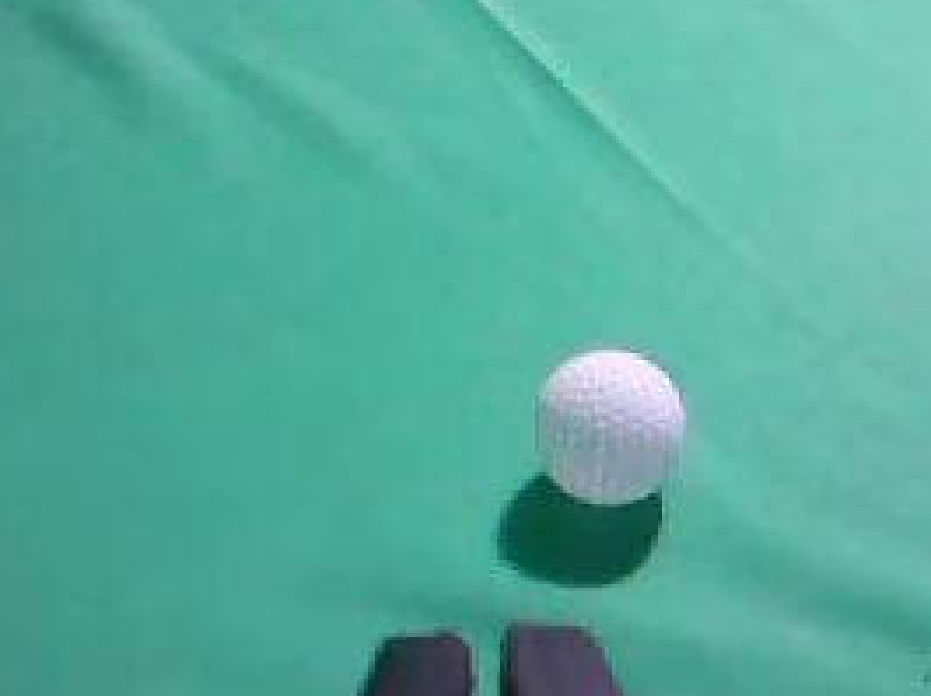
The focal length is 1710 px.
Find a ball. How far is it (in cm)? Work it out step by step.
Location: (614, 417)
Endpoints: (612, 351), (612, 505)
Apparent span = 505 − 351 = 154 px
Actual span ≈ 3.7 cm
Depth = focal length × actual span ÷ apparent span = 1710 × 3.7 ÷ 154 = 41.1 cm
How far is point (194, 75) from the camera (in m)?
0.572
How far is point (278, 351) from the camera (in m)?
0.475
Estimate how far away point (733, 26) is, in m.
0.593
